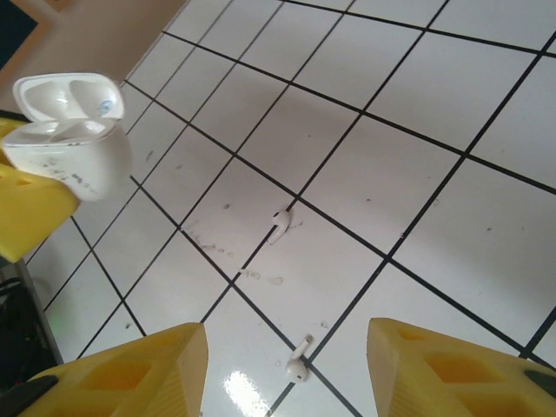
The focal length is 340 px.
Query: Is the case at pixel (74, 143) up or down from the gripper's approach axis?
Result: up
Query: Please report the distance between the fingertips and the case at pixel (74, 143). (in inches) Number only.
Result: 4.0
